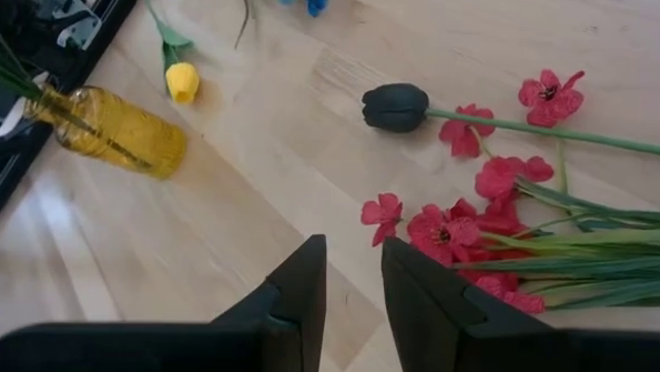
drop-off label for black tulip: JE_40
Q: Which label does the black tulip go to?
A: The black tulip goes to JE_40.
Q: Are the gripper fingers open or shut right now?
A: The fingers are open with a gap between them.
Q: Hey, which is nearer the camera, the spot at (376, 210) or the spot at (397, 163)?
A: the spot at (376, 210)
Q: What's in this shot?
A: A gripper over a light wood surface with red flowers, a black tulip, a yellow tulip and a yellow glass vase with stems in it.
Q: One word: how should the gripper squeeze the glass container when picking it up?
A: Gently
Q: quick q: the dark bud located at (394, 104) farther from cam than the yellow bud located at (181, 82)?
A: no
